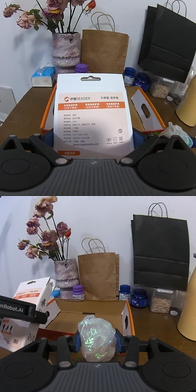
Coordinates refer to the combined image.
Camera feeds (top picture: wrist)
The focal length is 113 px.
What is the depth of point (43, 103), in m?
0.399
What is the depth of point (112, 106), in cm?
13.2
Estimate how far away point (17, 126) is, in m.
0.296
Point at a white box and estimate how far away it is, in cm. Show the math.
Location: (92, 114)
Opposite edges: (53, 116), (130, 116)
Apparent size = 130 - 53 = 77 px
Actual size ≈ 9.0 cm
Depth = focal length * actual size / apparent size = 113 * 9.0 / 77 = 13.2 cm
